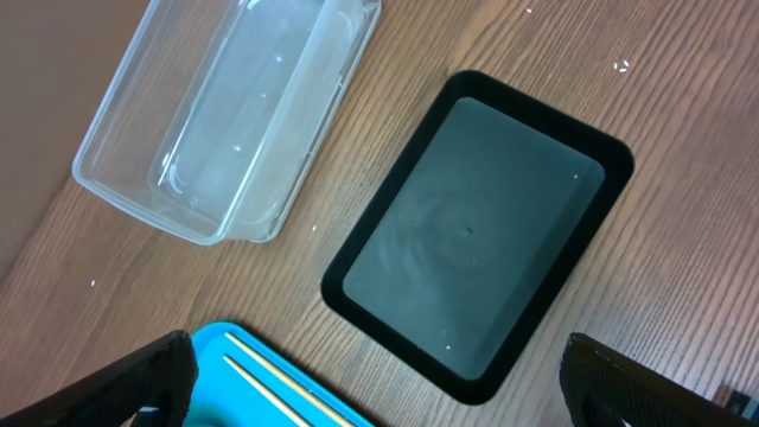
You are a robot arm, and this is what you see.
Query: Left or right: which direction should I push the black tray seen at <515, 183> to widen its gap from the photo's centre line?
Result: right
Query: Is the black tray seen at <515, 183> most distant from the left or right edge of the photo?
Result: left
